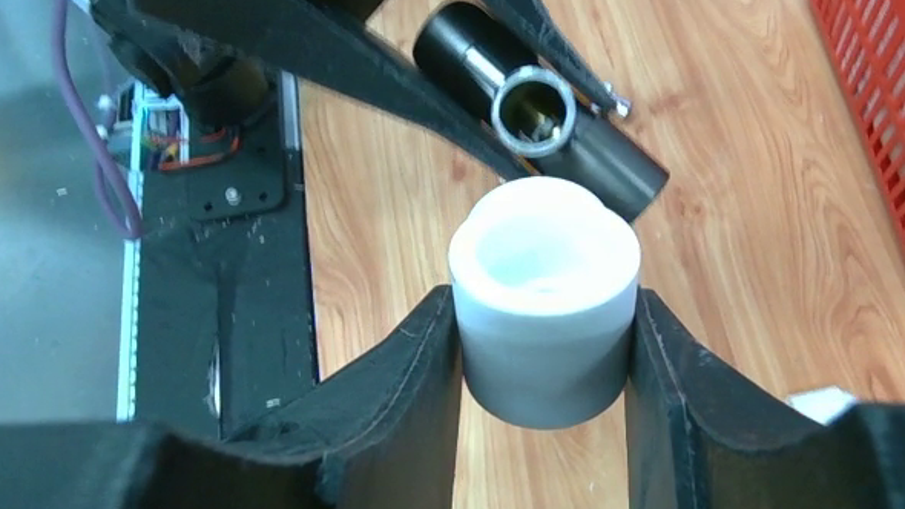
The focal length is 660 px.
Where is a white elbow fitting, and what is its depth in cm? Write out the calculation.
Location: (542, 244)
Edge pixels: (530, 426), (550, 178)
Size in pixels = sqrt((550 - 530)^2 + (426 - 178)^2) = 249 px
Real size: about 4.7 cm
Distance = focal length * real size / size in pixels = 660 * 4.7 / 249 = 12.5 cm
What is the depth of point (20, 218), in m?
0.48
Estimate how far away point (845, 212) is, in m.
0.47
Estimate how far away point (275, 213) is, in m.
0.48
